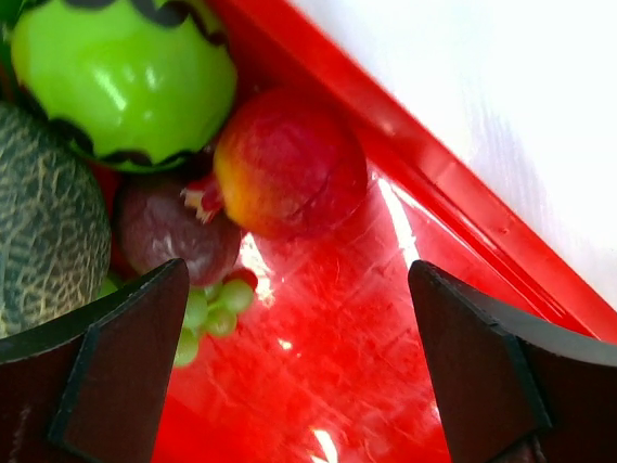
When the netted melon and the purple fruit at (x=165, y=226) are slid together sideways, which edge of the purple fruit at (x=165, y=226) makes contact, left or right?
left
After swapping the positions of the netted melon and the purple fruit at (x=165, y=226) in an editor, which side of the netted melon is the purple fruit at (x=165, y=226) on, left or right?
left
